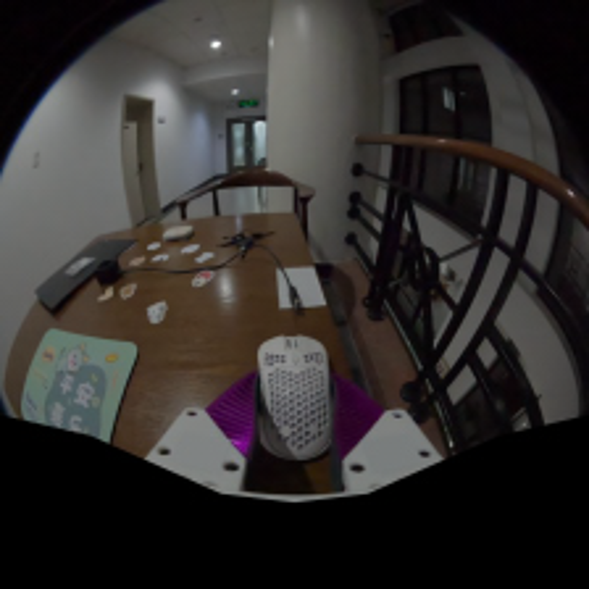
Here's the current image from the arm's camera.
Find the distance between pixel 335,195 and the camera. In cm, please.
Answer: approximately 135.9cm
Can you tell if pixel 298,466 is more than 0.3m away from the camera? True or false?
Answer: false
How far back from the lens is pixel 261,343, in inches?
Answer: approximately 9.6in
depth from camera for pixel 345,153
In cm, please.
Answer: approximately 119.4cm
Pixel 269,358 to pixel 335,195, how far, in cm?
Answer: approximately 140.4cm
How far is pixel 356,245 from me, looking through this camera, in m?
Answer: approximately 1.504m
